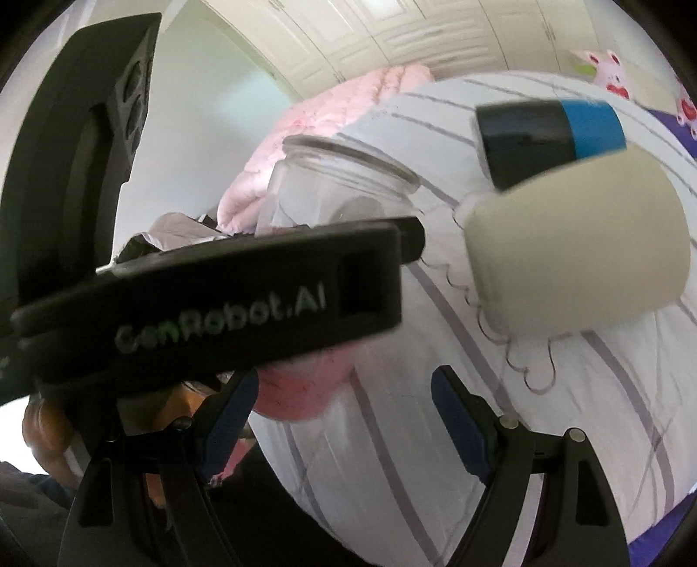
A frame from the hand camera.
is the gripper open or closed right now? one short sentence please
the gripper is open, with a gap between its two fingers.

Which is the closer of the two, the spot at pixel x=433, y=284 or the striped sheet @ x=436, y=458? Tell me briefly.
The striped sheet @ x=436, y=458 is closer to the camera.

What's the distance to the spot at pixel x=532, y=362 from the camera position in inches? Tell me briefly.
The camera is 4 inches from the spot at pixel x=532, y=362.

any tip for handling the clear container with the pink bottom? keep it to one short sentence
grip it gently around its sides and keep it upright in case there's something inside.

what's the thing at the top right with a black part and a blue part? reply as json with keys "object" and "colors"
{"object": "cylinder-shaped item", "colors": ["black", "blue"]}

